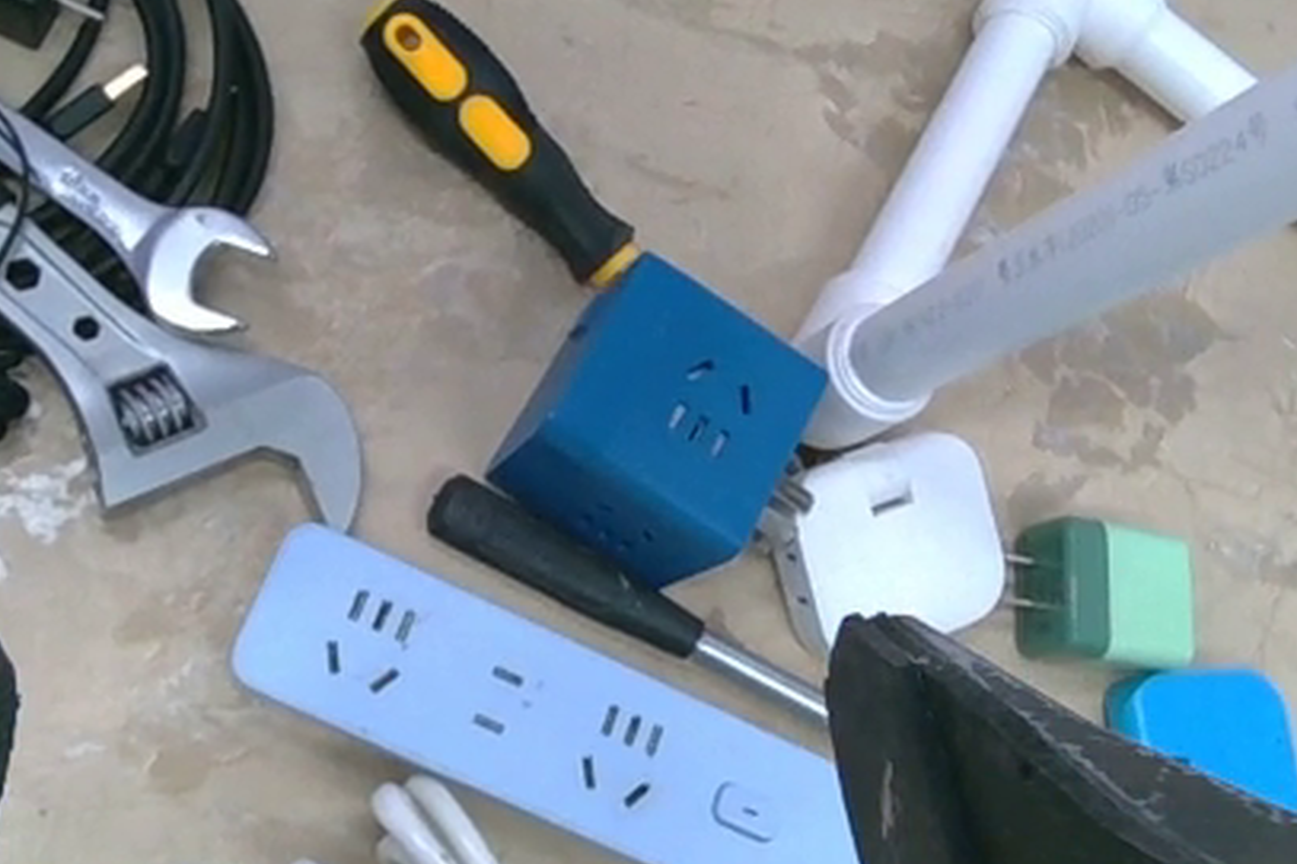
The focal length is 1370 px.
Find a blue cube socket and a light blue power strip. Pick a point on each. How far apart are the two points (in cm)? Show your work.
Blue cube socket: at (658, 432), depth ~ 33.4 cm
Light blue power strip: at (377, 648), depth ~ 33.4 cm
Offset in the image plane ~ 8.6 cm
Depth offset = 33.4 - 33.4 = 0.0 cm
Distance = sqrt(offset in the image plane**2 + depth offset**2) = sqrt(8.6**2 + 0.0**2) = 8.6 cm
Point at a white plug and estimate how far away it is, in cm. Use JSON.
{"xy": [884, 543], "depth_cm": 38.4}
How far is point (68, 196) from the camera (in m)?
0.355
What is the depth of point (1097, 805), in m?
0.088
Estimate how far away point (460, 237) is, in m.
0.399
